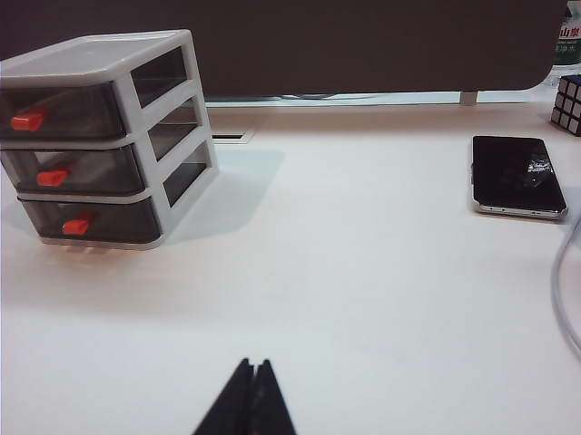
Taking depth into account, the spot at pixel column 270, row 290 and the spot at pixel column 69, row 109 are 20.5 centimetres apart.
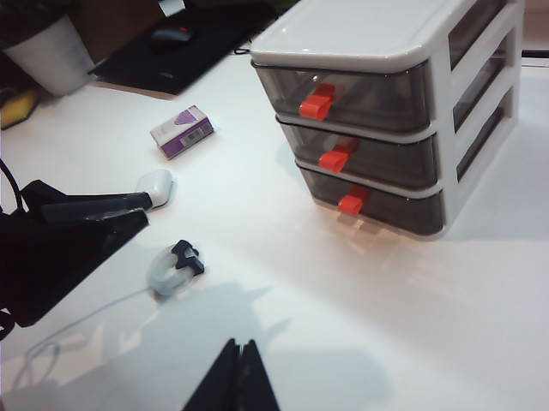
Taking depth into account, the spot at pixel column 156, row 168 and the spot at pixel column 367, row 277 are 34.5 centimetres apart.
